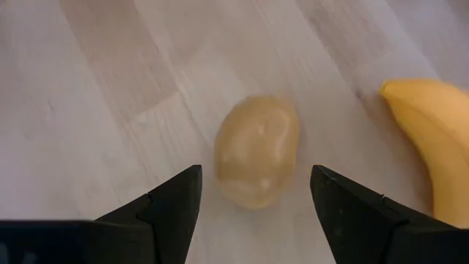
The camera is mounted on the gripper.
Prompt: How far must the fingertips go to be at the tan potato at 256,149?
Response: I estimate 12 mm.

